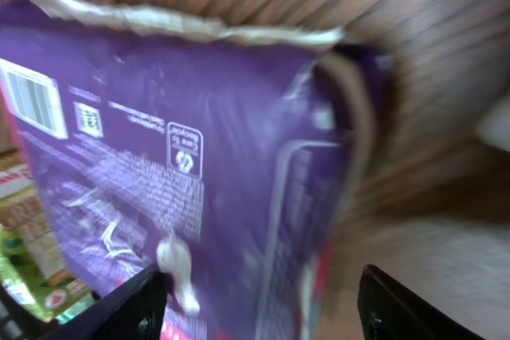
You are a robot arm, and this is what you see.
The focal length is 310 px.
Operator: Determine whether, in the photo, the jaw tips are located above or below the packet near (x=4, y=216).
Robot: below
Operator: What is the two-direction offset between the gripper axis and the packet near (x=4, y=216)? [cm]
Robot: 18.6 cm left / 5.2 cm down
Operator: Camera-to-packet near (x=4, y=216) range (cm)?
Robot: roughly 21.9 cm
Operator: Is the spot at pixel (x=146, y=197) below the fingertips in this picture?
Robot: no
